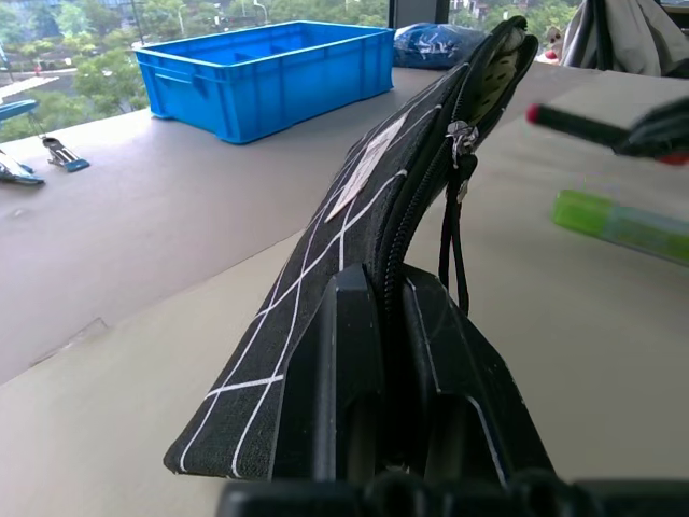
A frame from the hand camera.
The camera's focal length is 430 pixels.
I need to know if the surface at (439, 321) is closer than 49 mm to the camera.
nope
Check which of the surface at (294, 388) and the surface at (278, 238) is farther from the camera.
surface at (278, 238)
i need the depth for the surface at (668, 277)
Report lengths in mm. Digits only.
253
distance from camera to the surface at (350, 275) in mm? Digits only.
86
What is the depth value of the surface at (39, 278) in mm? Digits only.
259
What's the z-distance of the surface at (199, 134) from the camera in mm? Digits only.
486
Checking: how far is the surface at (278, 238) from the surface at (439, 321) in mm? Digits only.
225
